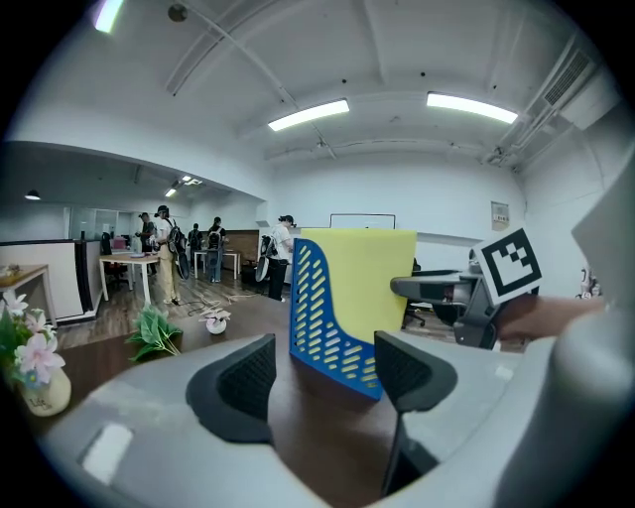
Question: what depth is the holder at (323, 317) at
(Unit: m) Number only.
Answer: 0.29

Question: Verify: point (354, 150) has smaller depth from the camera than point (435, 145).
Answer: Nope

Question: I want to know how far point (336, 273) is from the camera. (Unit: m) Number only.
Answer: 0.28

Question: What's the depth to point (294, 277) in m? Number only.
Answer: 0.35

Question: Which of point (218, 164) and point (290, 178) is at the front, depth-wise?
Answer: point (218, 164)

